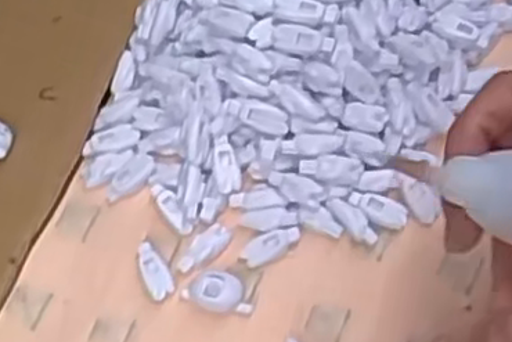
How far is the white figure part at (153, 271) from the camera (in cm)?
41.8
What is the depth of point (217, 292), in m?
0.402
